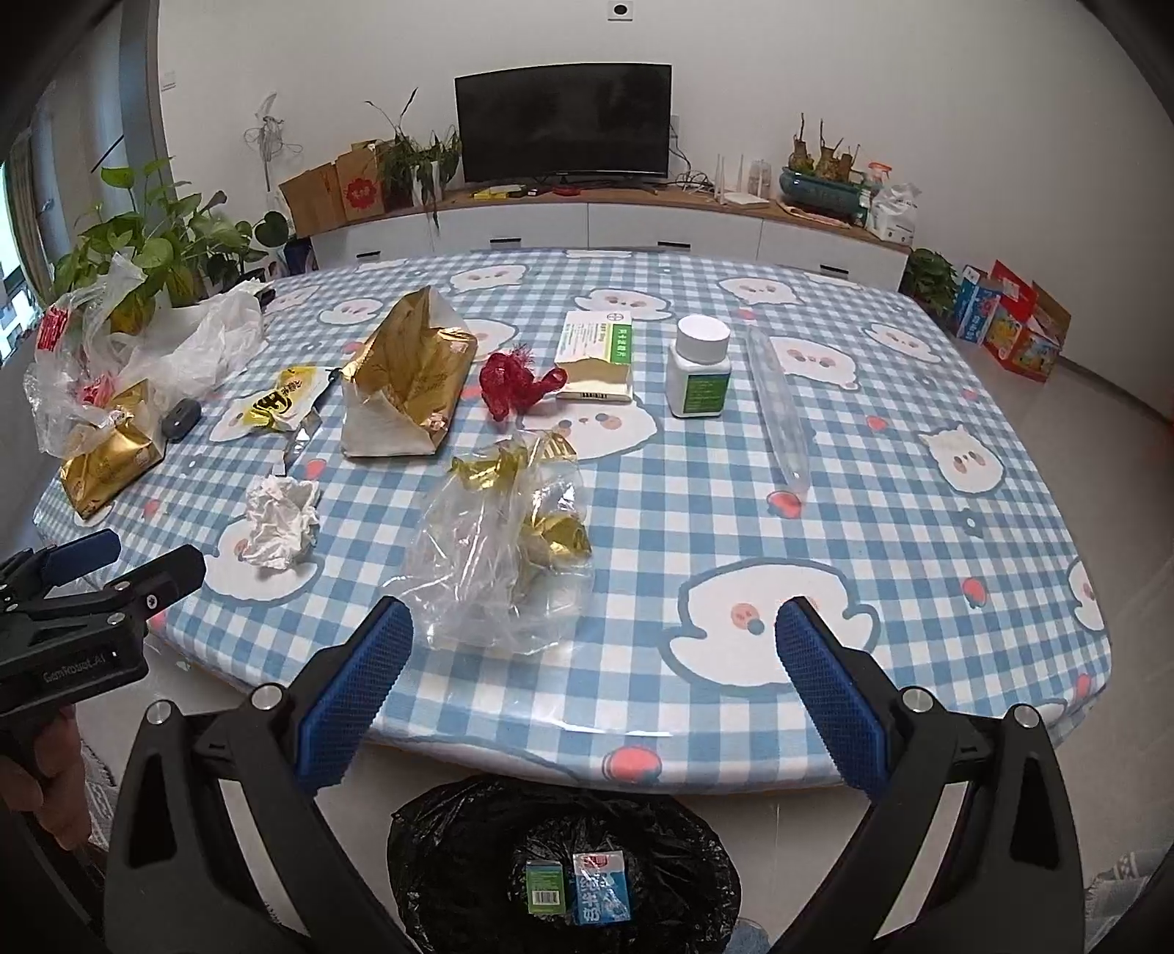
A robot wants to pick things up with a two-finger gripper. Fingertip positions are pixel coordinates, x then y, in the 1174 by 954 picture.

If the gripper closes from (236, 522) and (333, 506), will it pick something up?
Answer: Yes

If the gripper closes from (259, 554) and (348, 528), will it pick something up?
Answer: No

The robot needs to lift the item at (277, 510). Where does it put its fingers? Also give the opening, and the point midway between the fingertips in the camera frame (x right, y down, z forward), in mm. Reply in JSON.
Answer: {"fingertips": [[237, 537], [324, 503]], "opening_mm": 77, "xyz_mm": [-218, 30, 252]}

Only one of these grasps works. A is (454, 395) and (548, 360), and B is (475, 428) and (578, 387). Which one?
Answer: B

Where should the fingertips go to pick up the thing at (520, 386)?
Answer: [[472, 407], [575, 389]]

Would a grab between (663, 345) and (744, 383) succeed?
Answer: Yes

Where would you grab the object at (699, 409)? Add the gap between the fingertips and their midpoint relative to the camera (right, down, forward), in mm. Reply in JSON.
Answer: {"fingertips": [[657, 368], [734, 362]], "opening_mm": 61, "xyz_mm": [71, -82, 315]}

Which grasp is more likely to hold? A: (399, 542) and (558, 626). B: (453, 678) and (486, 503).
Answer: A

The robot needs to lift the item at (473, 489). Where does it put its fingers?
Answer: [[401, 539], [560, 601]]

